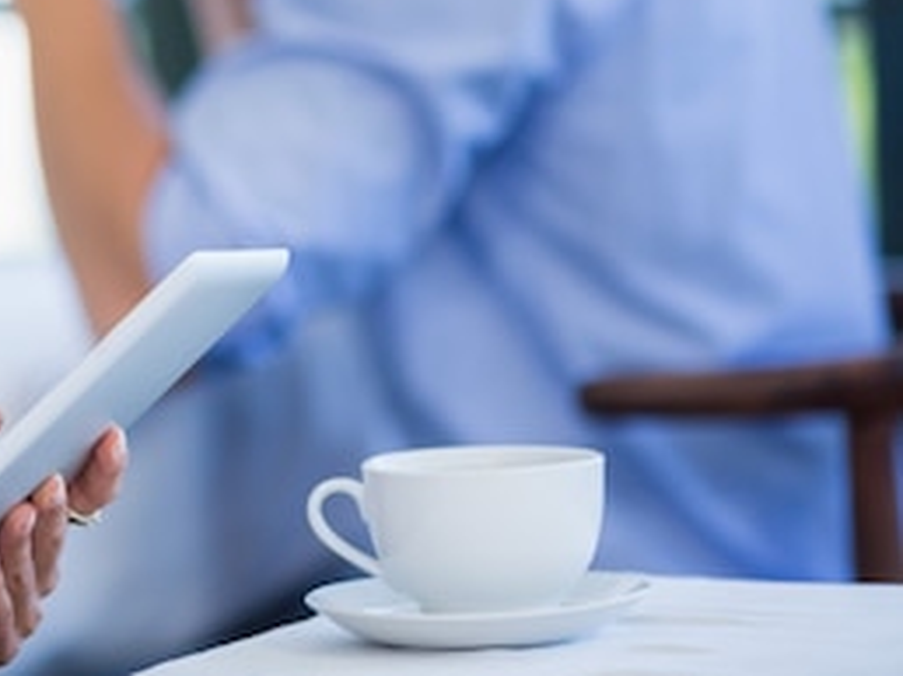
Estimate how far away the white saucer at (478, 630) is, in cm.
304.1
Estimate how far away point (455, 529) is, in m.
3.039
